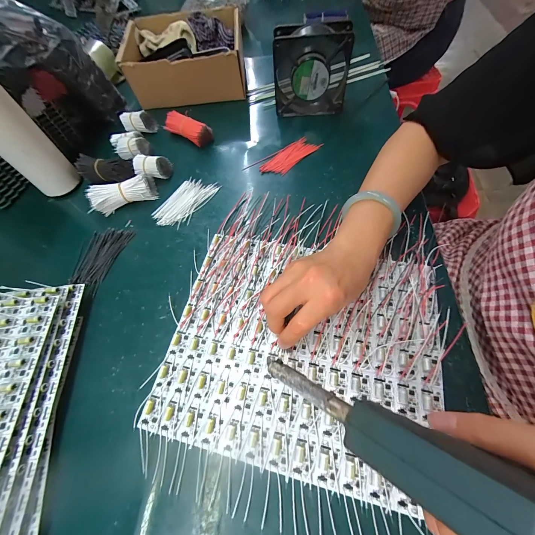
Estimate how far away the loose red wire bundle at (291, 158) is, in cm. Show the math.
Endpoints: (260, 172), (306, 139)
Physical size ≈ 9.5 cm
Size in pixels = √((306 − 260)² + (172 − 139)²) = 57 px
Focal length ≈ 250 px
Depth = focal length × physical size / size in pixels = 250 × 9.5 / 57 = 41.7 cm
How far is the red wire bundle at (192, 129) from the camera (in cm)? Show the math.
Endpoints: (166, 116), (213, 141)
Physical size ≈ 9.7 cm
Size in pixels = √((213 − 166)² + (141 − 116)²) = 53 px
Depth = focal length × physical size / size in pixels = 250 × 9.7 / 53 = 45.8 cm
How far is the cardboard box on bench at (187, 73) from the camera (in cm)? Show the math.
Endpoints: (115, 57), (243, 57)
Physical size ≈ 25.9 cm
Size in pixels = 243 − 115 = 128 px
Depth = focal length × physical size / size in pixels = 250 × 25.9 / 128 = 50.6 cm
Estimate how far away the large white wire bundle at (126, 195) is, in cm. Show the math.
Endpoints: (90, 204), (155, 182)
Physical size ≈ 10.8 cm
Size in pixels = √((155 − 90)² + (204 − 182)²) = 69 px
Depth = focal length × physical size / size in pixels = 250 × 10.8 / 69 = 39.1 cm
